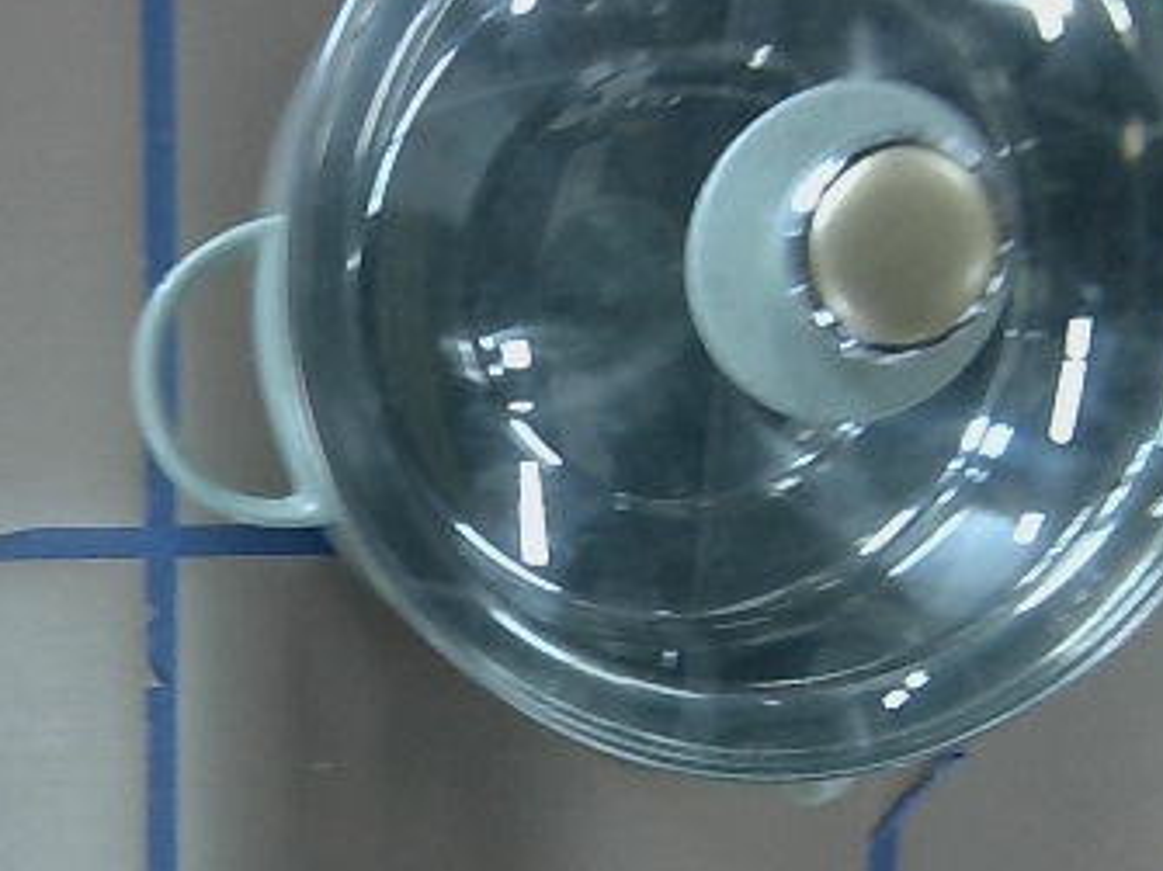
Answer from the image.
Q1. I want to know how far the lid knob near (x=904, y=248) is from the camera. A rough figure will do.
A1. About 31 centimeters.

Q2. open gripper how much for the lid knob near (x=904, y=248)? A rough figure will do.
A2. About 4 centimeters.

